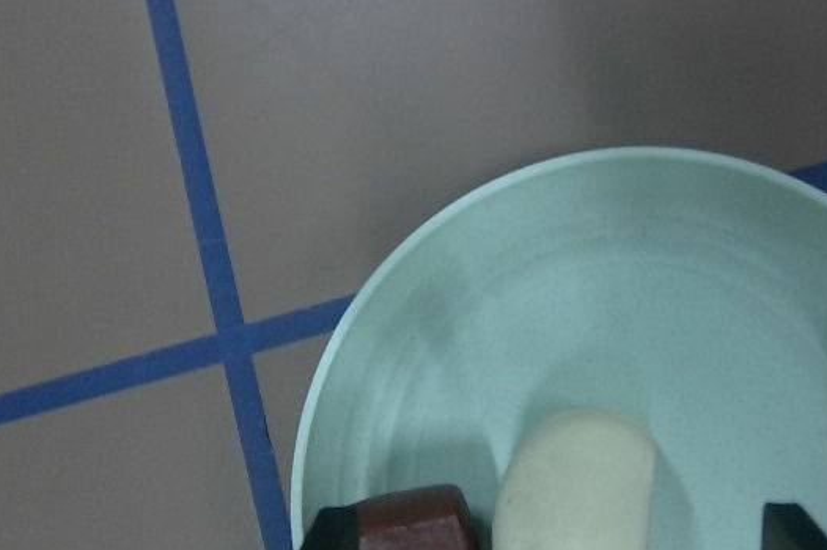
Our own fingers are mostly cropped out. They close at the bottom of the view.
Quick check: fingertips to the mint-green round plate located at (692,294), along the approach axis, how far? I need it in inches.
3in more.
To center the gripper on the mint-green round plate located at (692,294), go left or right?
Right, judging by the image.
